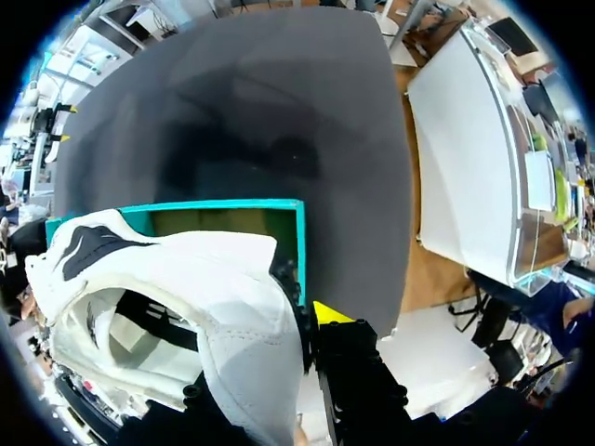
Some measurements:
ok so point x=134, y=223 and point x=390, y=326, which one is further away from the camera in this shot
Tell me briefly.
That would be point x=390, y=326.
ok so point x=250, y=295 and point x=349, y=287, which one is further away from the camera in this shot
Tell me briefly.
That would be point x=349, y=287.
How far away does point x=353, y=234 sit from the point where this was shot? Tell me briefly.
Somewhere near 15.1 inches.
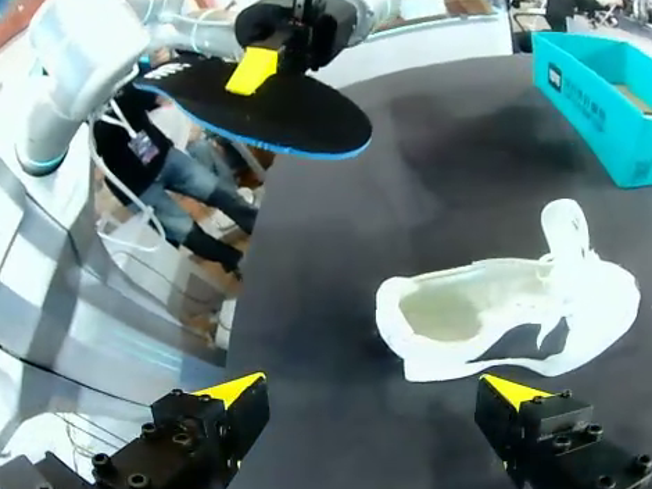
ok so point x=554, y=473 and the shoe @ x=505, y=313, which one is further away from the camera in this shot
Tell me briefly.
That would be the shoe @ x=505, y=313.
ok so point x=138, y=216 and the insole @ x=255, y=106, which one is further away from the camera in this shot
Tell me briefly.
That would be point x=138, y=216.
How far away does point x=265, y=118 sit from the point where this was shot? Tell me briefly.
Somewhere near 6.8 inches.
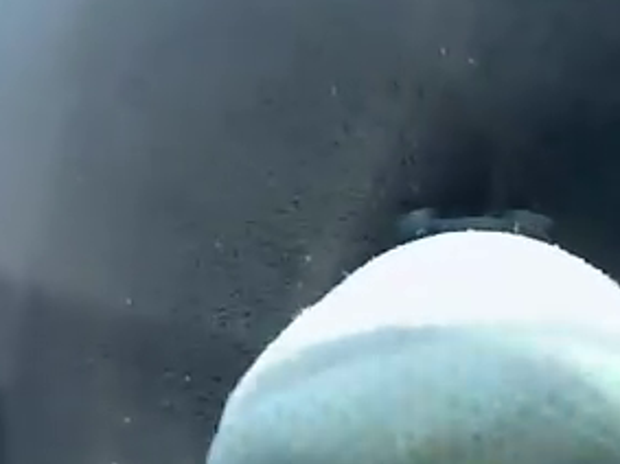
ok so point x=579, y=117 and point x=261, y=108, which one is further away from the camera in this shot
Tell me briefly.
That would be point x=261, y=108.
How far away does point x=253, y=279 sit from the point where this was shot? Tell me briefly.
Somewhere near 6.4 inches.
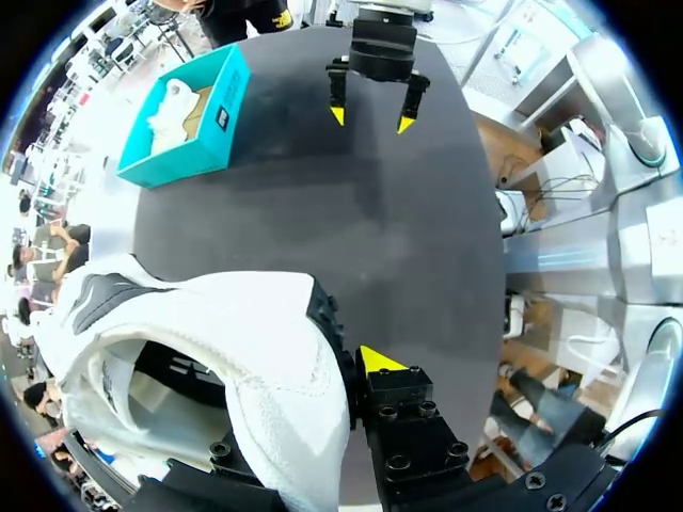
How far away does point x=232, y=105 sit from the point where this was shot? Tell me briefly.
Somewhere near 16.5 inches.
